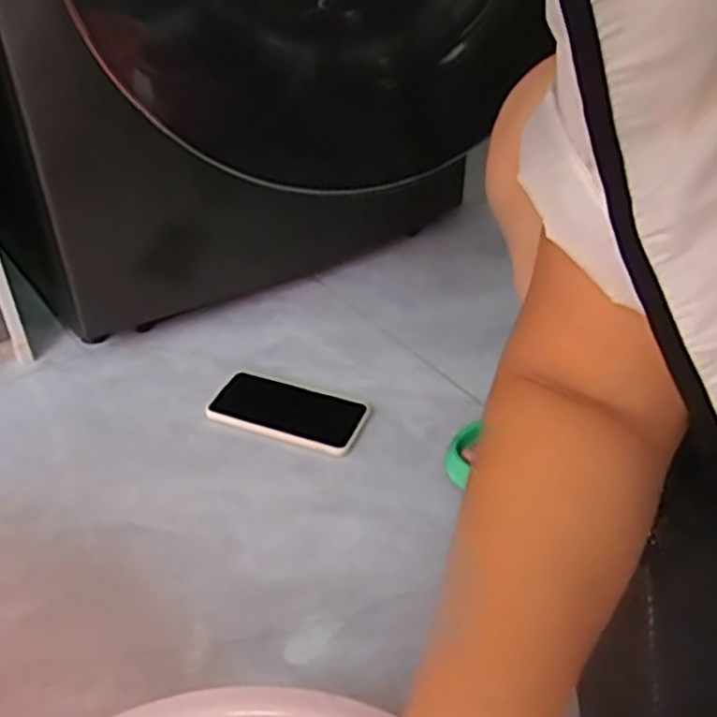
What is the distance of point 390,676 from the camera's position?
55.3cm

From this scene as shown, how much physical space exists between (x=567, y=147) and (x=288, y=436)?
19.72 inches

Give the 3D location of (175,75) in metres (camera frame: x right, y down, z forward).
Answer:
(-0.262, -0.405, 1.045)

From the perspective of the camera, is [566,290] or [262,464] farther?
[262,464]

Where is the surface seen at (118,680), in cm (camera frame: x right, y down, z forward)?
(-18.3, 24.5, 55.7)

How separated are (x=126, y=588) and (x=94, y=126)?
55.2 cm

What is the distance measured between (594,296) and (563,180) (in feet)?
0.206

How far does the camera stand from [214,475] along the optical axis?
2.361 feet

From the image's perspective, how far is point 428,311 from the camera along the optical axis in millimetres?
950

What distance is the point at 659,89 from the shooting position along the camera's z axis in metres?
0.211

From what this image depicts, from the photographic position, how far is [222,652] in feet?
1.890

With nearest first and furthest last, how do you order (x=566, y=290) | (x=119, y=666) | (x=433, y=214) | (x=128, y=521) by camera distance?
(x=566, y=290) → (x=119, y=666) → (x=128, y=521) → (x=433, y=214)

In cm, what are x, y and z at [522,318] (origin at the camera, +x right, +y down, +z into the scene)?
(8.3, -2.0, 36.7)

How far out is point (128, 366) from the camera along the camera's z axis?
0.856m

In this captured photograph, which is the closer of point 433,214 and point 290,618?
point 290,618

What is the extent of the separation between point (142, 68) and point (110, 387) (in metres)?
0.485

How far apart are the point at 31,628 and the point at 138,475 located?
0.565ft

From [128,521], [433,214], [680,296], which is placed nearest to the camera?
[680,296]

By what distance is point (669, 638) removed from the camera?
1.279 ft

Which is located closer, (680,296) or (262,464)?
(680,296)

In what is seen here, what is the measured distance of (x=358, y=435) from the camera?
0.751 m

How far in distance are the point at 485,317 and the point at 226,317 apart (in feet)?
1.072

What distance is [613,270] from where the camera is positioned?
29.2 cm
